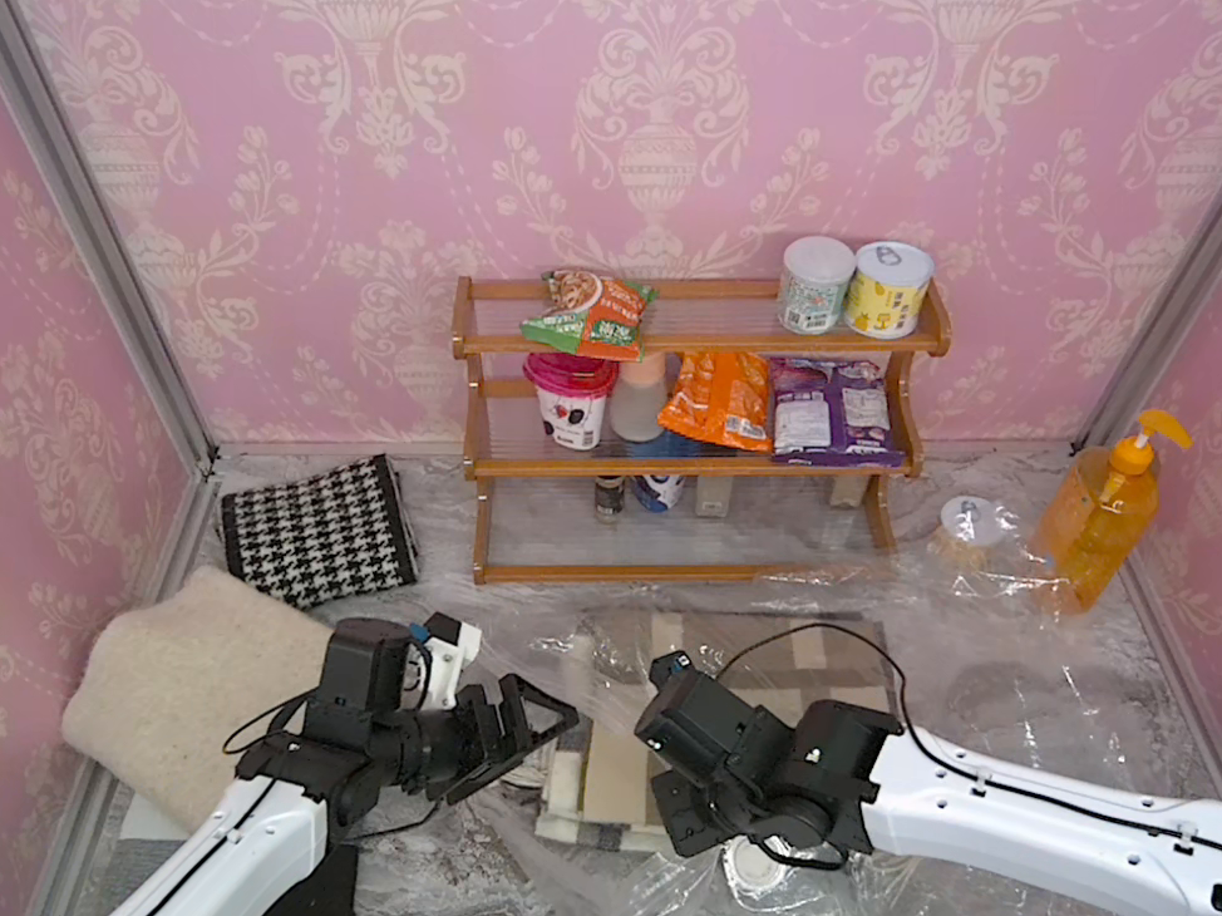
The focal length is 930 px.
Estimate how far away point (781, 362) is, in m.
1.070
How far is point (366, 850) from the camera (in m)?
0.893
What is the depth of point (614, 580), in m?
1.105
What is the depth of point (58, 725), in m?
0.960
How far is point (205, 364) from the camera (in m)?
1.164
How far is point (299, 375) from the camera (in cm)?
117.5
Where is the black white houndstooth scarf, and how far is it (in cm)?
(335, 535), 108.6 cm
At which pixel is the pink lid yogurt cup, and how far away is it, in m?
(572, 392), 0.966 m
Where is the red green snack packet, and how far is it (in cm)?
(590, 313), 88.5 cm
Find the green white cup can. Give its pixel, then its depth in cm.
(813, 303), 89.9 cm
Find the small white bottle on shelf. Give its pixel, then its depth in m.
(639, 389), 0.980 m
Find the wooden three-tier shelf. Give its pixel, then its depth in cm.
(570, 379), 95.2 cm
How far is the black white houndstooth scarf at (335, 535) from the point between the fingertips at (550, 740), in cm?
41.8
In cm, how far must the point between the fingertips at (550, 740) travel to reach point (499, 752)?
10.0
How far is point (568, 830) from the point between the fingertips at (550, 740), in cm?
12.0
